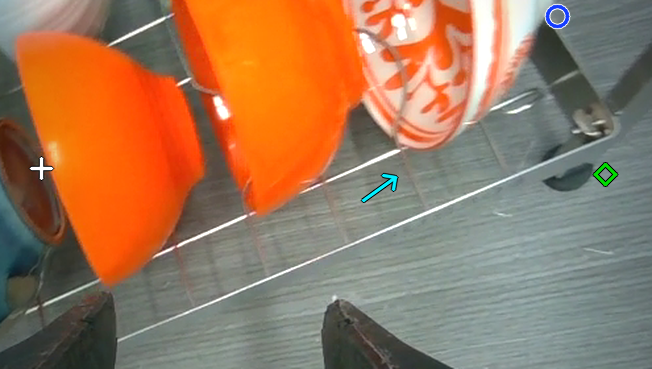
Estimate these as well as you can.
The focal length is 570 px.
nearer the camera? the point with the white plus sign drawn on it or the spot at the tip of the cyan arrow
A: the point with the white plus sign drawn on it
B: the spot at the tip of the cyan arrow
A
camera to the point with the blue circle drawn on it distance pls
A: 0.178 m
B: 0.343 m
B
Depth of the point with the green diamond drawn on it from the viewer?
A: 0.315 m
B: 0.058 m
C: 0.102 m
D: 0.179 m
A
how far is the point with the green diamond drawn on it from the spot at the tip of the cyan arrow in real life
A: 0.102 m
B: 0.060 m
A
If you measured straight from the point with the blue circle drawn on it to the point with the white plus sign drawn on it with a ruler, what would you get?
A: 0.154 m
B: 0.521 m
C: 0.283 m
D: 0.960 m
C
